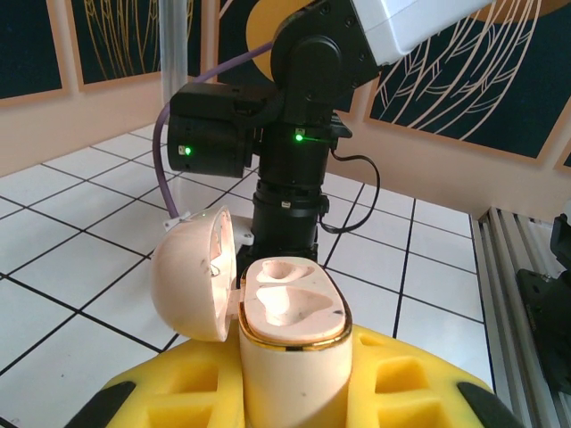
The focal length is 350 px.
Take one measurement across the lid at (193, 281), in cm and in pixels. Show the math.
Physical size ≈ 2.8 cm
Edge pixels: (188, 218), (199, 340)
Apparent size = √((199 − 188)² + (340 − 218)²) = 122 px
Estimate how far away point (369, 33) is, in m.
0.22
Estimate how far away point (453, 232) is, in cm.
58.7
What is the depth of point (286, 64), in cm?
23.2
